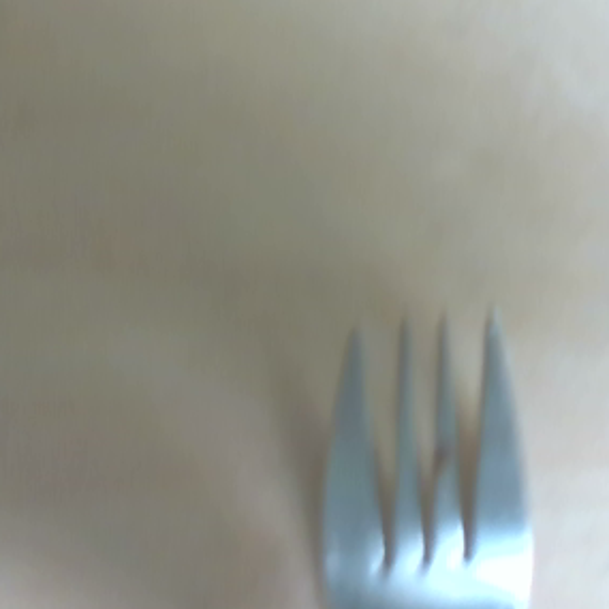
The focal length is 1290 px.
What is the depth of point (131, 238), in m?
0.183
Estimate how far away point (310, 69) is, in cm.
18.3
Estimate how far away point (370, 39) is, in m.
0.183
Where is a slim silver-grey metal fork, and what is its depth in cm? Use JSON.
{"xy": [424, 599], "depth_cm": 17.7}
